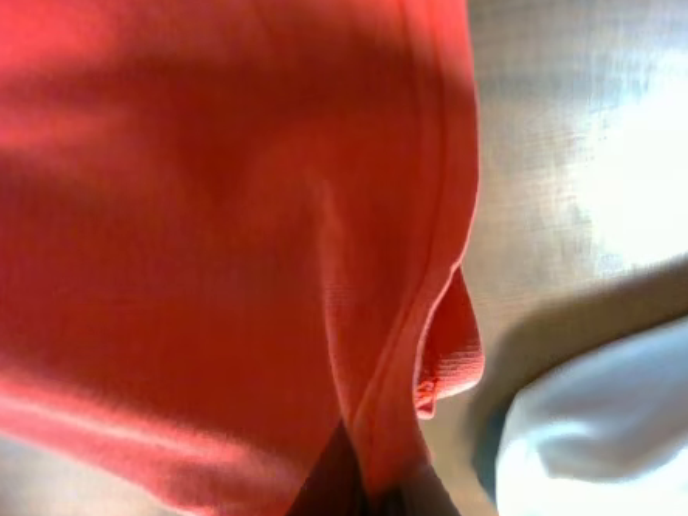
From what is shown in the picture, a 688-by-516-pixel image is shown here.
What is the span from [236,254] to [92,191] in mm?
46

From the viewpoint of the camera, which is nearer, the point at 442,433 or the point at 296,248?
the point at 296,248

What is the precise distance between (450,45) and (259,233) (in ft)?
0.246

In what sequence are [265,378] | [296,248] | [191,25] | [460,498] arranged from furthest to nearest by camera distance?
[460,498]
[265,378]
[296,248]
[191,25]

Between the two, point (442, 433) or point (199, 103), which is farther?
point (442, 433)

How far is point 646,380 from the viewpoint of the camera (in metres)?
0.175

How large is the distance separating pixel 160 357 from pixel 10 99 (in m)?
0.094

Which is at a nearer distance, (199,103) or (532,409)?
(199,103)

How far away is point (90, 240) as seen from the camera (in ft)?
0.535

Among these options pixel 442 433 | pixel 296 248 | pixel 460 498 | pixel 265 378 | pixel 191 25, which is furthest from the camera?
pixel 460 498

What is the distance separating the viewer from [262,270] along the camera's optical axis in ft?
0.527

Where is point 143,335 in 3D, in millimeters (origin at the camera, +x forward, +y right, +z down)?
(181, -70, 27)

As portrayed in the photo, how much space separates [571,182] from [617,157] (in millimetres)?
13

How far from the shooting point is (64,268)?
0.559 feet

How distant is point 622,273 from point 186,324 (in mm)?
147

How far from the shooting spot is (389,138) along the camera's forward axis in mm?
133

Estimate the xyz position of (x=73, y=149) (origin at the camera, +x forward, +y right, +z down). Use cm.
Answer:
(14.5, -7.6, -3.1)

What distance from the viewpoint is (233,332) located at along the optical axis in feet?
0.578

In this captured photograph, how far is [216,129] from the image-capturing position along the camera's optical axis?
0.136 metres

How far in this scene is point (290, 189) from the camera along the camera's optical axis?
143 mm

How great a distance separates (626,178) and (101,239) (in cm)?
15.8

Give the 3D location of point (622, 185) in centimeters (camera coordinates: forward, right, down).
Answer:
(13.8, 7.9, -2.1)

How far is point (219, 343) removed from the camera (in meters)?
0.179
